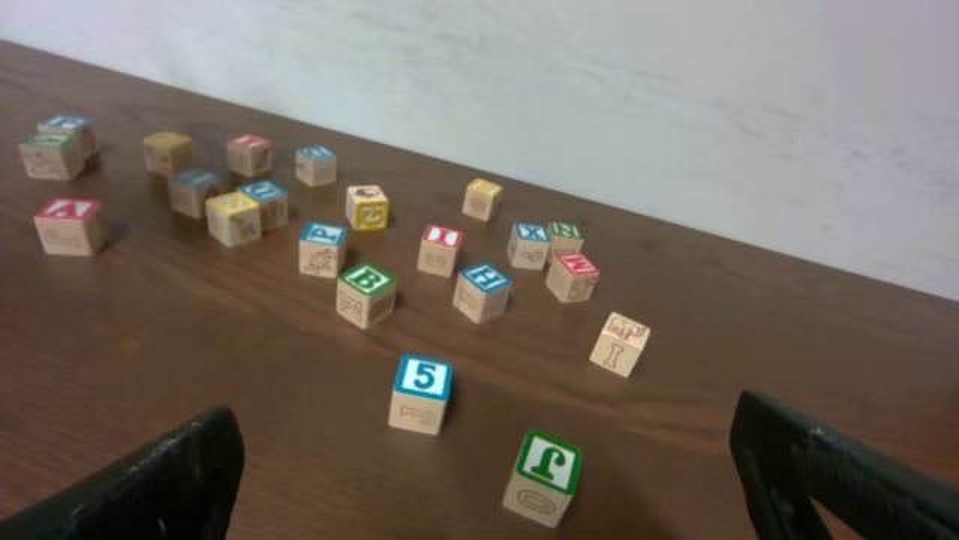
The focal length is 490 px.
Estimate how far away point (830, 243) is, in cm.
56.2
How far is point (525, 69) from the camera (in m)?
0.55
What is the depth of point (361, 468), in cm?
25.4
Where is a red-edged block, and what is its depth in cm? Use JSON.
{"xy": [441, 240], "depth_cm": 39.8}
